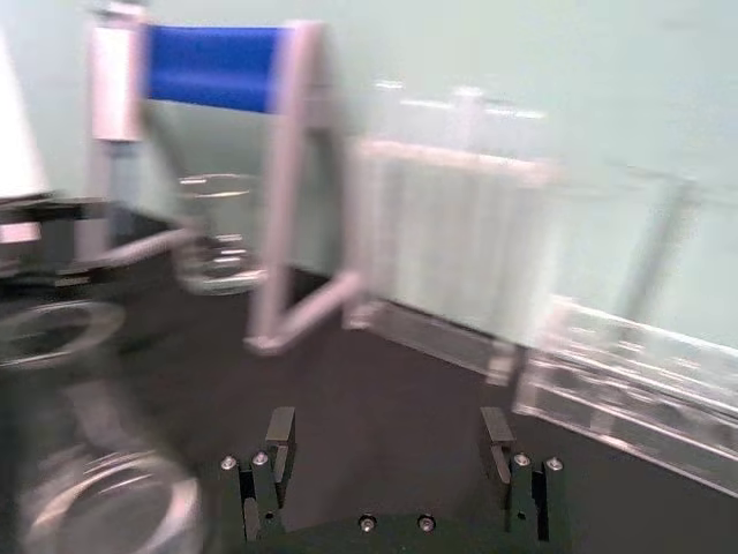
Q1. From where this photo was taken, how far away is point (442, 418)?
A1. About 0.353 meters.

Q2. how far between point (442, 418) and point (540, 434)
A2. About 0.074 meters.

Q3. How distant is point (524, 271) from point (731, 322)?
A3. About 0.156 meters.

